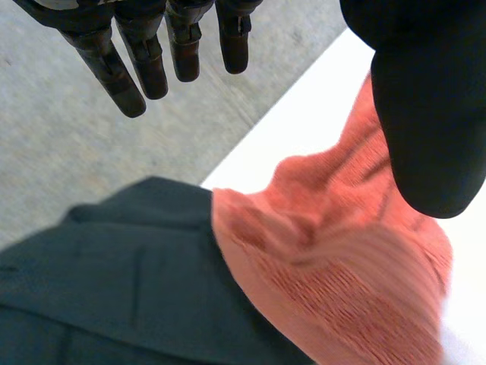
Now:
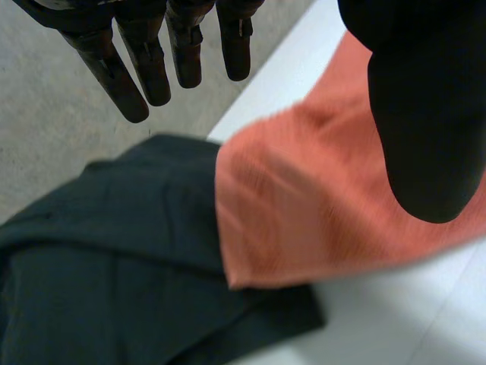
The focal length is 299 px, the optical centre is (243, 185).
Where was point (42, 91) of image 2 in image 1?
[50, 119]
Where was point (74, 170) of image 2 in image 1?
[74, 198]
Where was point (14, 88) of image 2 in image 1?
[23, 114]
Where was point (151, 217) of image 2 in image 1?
[120, 286]
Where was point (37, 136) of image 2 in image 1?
[40, 162]
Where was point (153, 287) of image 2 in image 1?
out of view
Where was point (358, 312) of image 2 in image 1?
out of view
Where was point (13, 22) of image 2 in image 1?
[29, 52]
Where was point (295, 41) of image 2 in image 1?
[310, 82]
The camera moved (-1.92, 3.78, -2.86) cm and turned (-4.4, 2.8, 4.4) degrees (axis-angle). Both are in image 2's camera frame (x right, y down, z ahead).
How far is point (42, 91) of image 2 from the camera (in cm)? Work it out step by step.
In image 1: (50, 119)
Lens distortion: small
Without the rotation = (50, 119) rotated by (4.4, -2.8, -4.4) degrees = (19, 108)
Disparity in x = 19 − 42 = -23 px
Pixels from centre = 19 − 243 = -224 px
Depth = (focal length × move right − pixels from centre × move ahead) ÷ disparity = (299 × (-1.92) − (-224) × (-2.86)) ÷ (-23) = (-574.08 − 640.64) ÷ (-23) = -1214.72 ÷ (-23) = 52.8 cm
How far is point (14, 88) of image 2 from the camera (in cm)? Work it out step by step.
In image 1: (23, 114)
Lens distortion: small
Without the rotation = (23, 114) rotated by (4.4, -2.8, -4.4) degrees = (-11, 105)
Disparity in x = -11 − 14 = -25 px
Pixels from centre = -11 − 243 = -254 px
Depth = (focal length × move right − pixels from centre × move ahead) ÷ disparity = (299 × (-1.92) − (-254) × (-2.86)) ÷ (-25) = (-574.08 − 726.44) ÷ (-25) = -1300.52 ÷ (-25) = 52.0 cm
